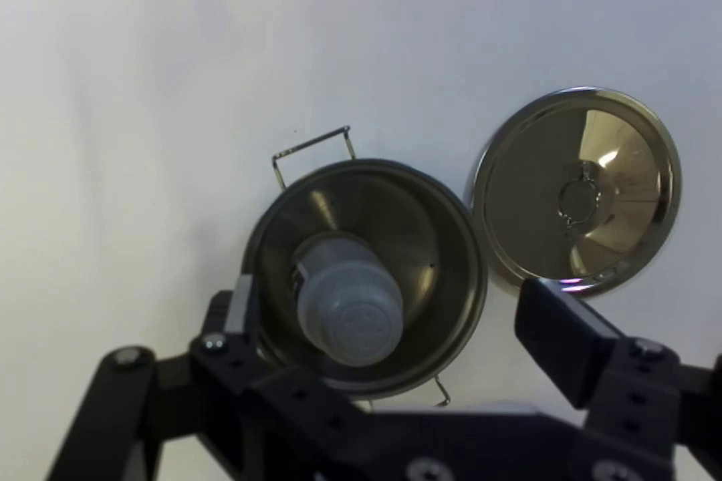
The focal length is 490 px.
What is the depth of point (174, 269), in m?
0.231
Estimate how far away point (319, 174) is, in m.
0.205
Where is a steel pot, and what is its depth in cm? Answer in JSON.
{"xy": [448, 241], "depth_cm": 21.1}
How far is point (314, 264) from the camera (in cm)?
18.1
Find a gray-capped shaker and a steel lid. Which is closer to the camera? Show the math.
Gray-capped shaker: at (349, 300), depth ≈ 15.9 cm
Steel lid: at (534, 220), depth ≈ 23.0 cm
Compare the depths: 15.9 < 23.0
Closer: gray-capped shaker
